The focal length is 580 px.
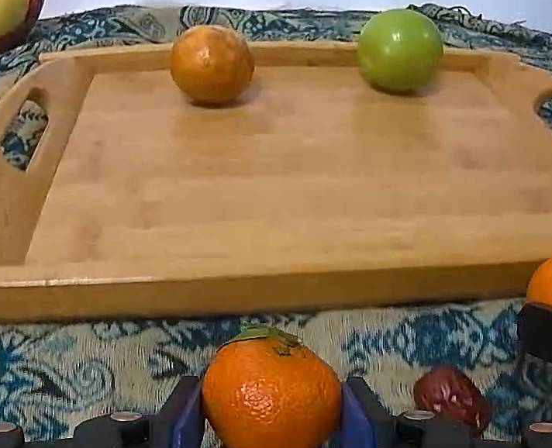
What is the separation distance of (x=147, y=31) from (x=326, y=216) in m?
0.327

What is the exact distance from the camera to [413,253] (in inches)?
8.98

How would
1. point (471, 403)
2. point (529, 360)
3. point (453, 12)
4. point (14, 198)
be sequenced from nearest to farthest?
1. point (471, 403)
2. point (529, 360)
3. point (14, 198)
4. point (453, 12)

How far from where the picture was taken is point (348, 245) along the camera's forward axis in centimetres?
26.1

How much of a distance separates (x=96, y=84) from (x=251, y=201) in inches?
7.36

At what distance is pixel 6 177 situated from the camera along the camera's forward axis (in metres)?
0.264

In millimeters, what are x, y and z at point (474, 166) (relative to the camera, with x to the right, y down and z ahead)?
(115, -34, 322)

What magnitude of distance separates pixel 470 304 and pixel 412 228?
0.163 ft

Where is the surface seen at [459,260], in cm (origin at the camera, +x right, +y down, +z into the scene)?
(7.4, 1.4, 22.7)

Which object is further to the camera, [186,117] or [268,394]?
[186,117]

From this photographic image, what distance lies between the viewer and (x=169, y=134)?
33.6 cm

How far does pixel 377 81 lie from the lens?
15.23 inches

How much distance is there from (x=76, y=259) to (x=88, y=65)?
0.701ft

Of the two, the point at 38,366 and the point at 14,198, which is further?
the point at 14,198

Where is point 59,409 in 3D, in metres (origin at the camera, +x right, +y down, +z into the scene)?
(-0.080, 0.068, 0.196)

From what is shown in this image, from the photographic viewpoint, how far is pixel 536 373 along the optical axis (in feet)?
0.717

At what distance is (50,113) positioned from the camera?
1.112 ft

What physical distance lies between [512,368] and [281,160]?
0.165 m

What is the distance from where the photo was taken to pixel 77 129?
339 mm

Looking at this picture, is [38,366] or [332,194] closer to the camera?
[38,366]

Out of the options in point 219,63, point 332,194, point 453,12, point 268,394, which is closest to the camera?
point 268,394

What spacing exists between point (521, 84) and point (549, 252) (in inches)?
8.22

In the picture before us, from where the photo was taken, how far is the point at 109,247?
0.831 ft
